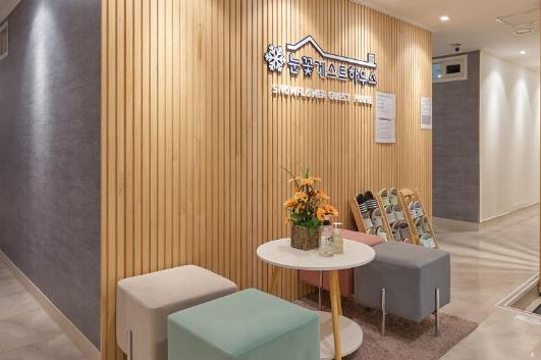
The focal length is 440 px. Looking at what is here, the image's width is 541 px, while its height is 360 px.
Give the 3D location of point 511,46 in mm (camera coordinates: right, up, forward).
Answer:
(4298, 2386, 7438)

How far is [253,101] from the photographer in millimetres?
3932

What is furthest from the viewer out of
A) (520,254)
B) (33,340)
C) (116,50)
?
(520,254)

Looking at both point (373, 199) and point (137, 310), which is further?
point (373, 199)

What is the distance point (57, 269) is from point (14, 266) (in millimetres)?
1813

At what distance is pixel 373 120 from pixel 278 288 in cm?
230

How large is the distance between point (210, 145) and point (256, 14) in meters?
1.29

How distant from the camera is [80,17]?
10.8 feet

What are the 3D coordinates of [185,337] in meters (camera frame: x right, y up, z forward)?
(-0.44, -0.82, 2.41)

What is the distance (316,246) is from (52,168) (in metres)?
2.41

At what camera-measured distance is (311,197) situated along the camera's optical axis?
328 centimetres

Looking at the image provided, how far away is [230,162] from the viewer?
150 inches

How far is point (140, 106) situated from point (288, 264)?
1545 millimetres

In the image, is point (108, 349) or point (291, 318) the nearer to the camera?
point (291, 318)

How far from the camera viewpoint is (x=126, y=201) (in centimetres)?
318

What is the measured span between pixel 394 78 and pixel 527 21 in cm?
211

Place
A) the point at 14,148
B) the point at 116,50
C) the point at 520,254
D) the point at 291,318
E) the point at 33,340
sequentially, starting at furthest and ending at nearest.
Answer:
the point at 520,254
the point at 14,148
the point at 33,340
the point at 116,50
the point at 291,318

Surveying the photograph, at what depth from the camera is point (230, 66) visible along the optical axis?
3738mm

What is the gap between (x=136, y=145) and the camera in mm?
3195

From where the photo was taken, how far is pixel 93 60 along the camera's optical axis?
10.2ft

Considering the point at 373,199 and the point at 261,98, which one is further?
the point at 373,199

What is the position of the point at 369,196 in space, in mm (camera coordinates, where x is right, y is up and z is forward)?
(1199, -178, 5246)

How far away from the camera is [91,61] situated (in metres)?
3.15
